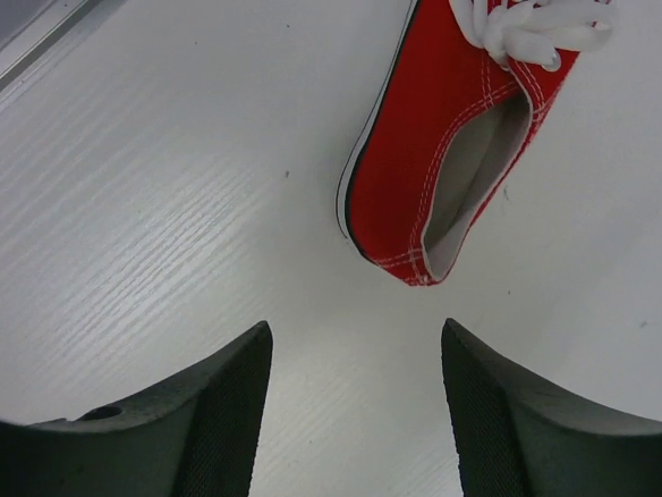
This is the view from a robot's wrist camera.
Figure out the distance from the fingertips to the red shoe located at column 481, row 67. I need it in m. 0.127
